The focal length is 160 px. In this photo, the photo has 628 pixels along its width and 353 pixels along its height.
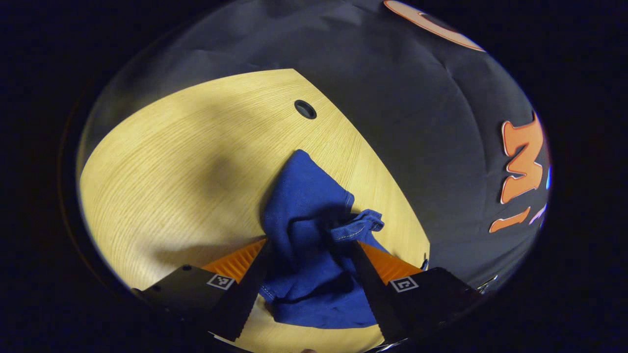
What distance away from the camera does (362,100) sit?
34.4cm

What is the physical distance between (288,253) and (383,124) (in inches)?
15.52

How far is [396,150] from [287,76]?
37.0 cm

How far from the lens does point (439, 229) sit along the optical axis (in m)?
0.537

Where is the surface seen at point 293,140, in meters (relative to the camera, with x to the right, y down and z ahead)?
(-0.032, -0.069, 0.238)

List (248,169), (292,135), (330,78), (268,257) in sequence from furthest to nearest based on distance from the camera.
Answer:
(330,78)
(292,135)
(248,169)
(268,257)

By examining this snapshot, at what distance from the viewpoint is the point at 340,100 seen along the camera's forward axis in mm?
373

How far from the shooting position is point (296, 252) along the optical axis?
0.481 feet

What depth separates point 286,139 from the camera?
0.753 feet

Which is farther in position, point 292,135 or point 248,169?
point 292,135

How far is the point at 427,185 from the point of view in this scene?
41.7 centimetres

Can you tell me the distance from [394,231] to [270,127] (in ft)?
1.322

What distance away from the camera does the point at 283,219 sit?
0.513ft

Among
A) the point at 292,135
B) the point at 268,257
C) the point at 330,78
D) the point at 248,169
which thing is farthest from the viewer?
the point at 330,78

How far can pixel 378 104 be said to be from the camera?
1.082ft

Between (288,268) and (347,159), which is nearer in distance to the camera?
(288,268)

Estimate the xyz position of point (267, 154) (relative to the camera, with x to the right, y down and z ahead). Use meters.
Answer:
(-0.061, -0.038, 0.197)

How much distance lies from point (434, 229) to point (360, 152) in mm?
610

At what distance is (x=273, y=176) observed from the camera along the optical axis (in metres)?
0.188

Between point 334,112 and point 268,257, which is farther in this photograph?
point 334,112

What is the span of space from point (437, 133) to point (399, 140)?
0.380 ft

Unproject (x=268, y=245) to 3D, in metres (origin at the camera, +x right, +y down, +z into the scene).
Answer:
(-0.043, 0.070, 0.131)

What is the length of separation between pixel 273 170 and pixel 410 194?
501mm
